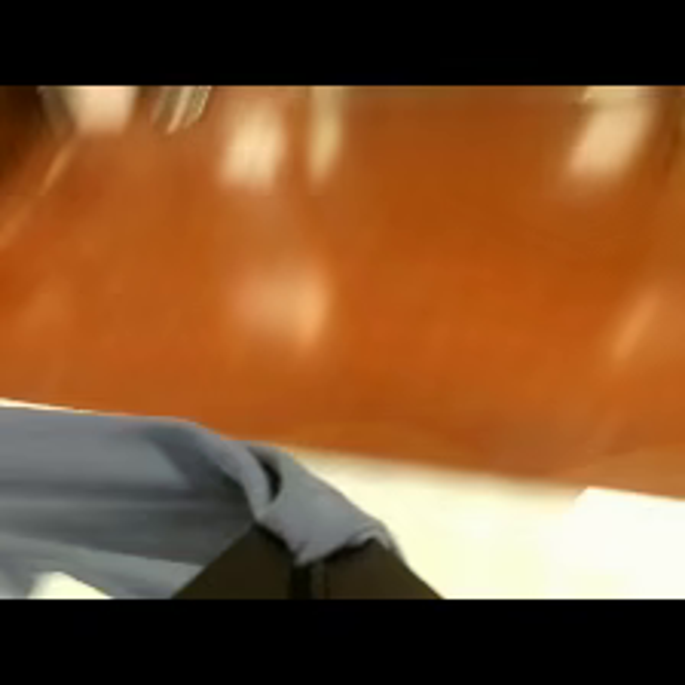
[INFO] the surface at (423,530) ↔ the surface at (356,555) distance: 543 mm
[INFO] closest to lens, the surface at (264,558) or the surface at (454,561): the surface at (264,558)
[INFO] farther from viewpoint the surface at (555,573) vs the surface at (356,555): the surface at (555,573)
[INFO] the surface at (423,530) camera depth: 674 mm
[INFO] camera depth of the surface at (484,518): 672 mm
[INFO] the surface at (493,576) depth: 658 mm
